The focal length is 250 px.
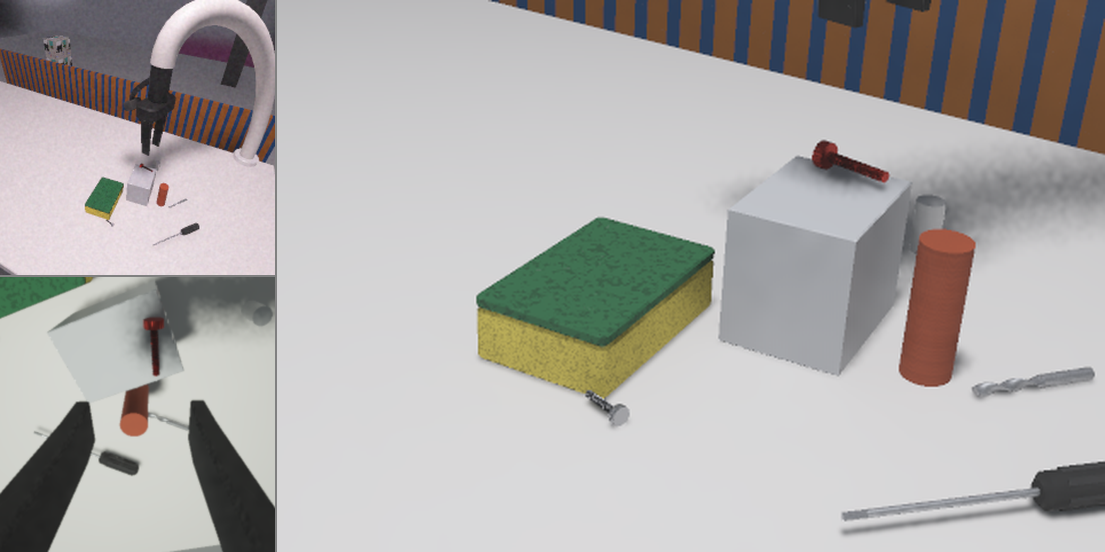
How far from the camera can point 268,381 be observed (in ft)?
0.895

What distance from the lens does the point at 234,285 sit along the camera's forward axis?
0.220 meters

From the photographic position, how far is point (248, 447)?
0.326m

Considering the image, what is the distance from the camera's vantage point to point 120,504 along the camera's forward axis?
0.396 m

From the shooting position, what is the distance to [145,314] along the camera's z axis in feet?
0.562

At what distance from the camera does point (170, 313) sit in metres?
0.238

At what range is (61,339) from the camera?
185mm

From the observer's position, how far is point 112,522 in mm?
421
